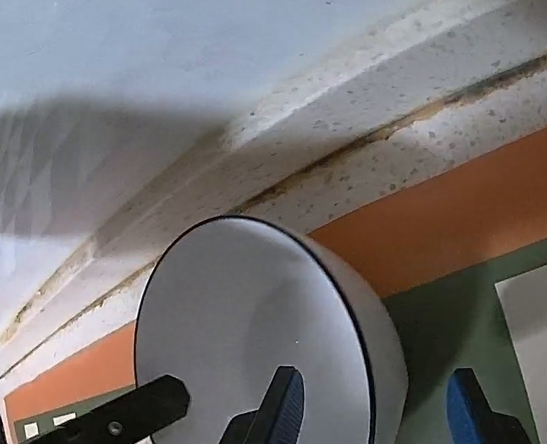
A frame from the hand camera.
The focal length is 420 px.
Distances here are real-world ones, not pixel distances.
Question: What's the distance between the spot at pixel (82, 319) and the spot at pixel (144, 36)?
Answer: It's about 10.2 in.

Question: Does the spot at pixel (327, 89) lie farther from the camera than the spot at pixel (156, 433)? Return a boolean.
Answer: False

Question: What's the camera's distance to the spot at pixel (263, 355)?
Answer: It's about 6.5 in away.

